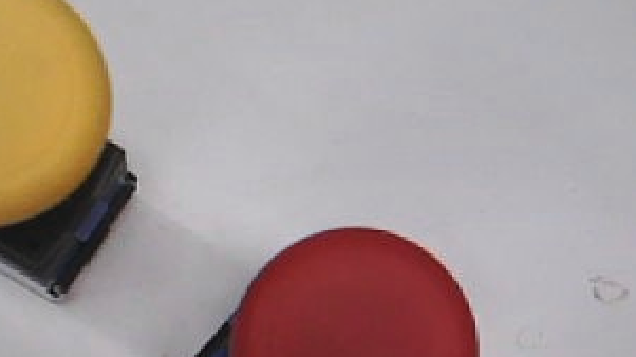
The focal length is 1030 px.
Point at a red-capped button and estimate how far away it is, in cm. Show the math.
Location: (353, 341)
Edge pixels: (231, 353), (476, 353)
Apparent size = 476 - 231 = 245 px
Physical size ~ 3.8 cm
Distance from the camera = focal length * physical size / apparent size = 1030 * 3.8 / 245 = 16.0 cm
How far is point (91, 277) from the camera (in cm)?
22.2
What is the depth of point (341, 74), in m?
0.239
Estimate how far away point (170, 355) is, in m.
0.224
